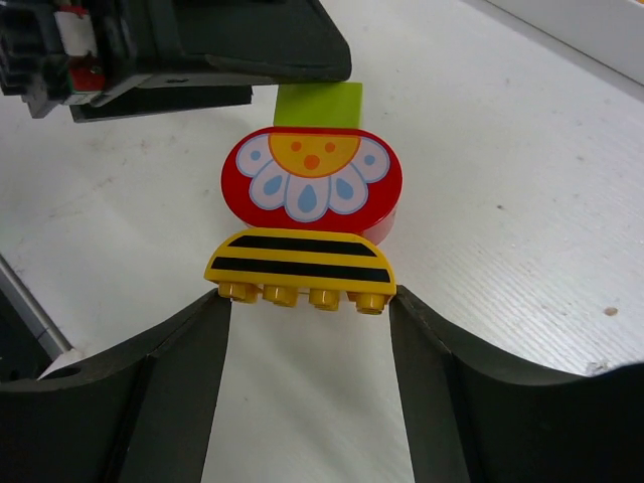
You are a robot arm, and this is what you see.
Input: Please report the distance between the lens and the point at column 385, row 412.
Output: about 19.2 cm
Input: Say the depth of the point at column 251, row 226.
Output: about 13.5 cm
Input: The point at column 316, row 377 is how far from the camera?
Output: about 20.1 cm
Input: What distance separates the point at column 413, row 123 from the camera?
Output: about 22.3 cm
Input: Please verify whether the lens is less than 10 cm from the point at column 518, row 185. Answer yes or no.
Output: no
